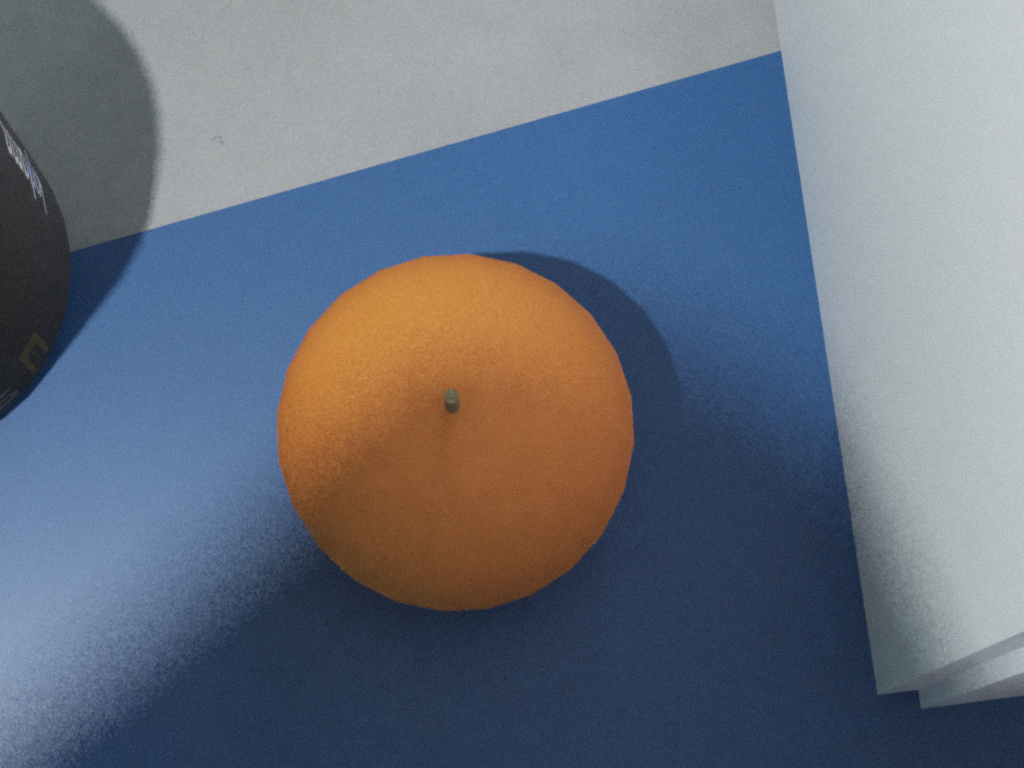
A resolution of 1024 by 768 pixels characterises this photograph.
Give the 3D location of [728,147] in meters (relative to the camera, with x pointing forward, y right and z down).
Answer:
(0.528, 0.041, -0.045)

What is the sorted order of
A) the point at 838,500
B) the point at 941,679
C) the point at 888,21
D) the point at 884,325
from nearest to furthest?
the point at 888,21 < the point at 884,325 < the point at 941,679 < the point at 838,500

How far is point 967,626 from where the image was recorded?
408mm

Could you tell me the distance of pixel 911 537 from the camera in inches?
17.68

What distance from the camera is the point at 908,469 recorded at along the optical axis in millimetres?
443

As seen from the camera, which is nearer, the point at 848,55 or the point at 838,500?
the point at 848,55

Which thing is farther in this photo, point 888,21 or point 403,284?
point 403,284

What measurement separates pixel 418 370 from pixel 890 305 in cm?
7.9

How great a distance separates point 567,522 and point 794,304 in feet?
0.255

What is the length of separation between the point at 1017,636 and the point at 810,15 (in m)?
0.148

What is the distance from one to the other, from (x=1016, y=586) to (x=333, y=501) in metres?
0.140

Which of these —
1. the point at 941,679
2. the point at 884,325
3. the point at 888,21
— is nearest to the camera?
the point at 888,21

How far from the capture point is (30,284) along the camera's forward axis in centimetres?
48.1

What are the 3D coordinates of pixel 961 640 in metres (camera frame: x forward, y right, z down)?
(0.415, 0.067, 0.038)

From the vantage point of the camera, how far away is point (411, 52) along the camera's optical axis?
531mm

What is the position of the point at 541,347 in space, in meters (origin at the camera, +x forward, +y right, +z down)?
(0.467, 0.005, -0.006)

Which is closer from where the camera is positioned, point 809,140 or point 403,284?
point 403,284

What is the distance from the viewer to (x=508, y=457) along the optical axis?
18.17 inches

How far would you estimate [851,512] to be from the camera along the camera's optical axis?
1.688 feet

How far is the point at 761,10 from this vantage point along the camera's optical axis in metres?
0.533

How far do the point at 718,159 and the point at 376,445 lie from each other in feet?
0.339

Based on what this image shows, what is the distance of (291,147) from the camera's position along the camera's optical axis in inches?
20.80

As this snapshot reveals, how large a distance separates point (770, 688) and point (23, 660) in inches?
5.37
